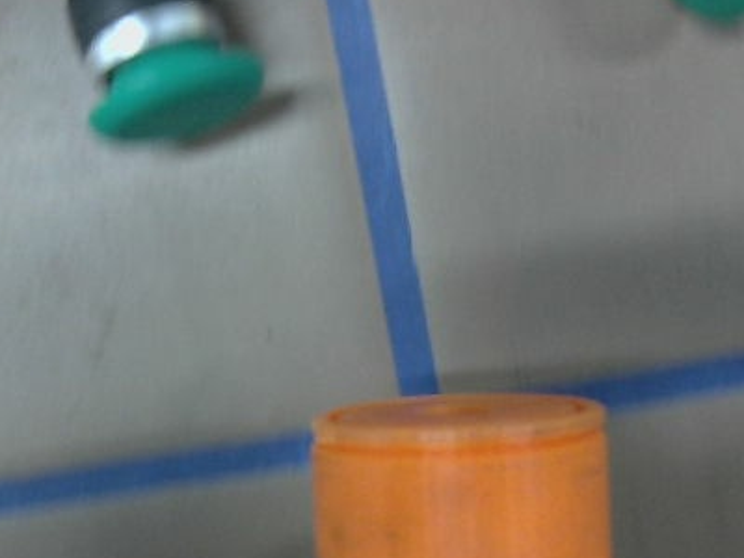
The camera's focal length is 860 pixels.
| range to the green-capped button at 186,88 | 0.173m |
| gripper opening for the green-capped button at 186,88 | 0.031m |
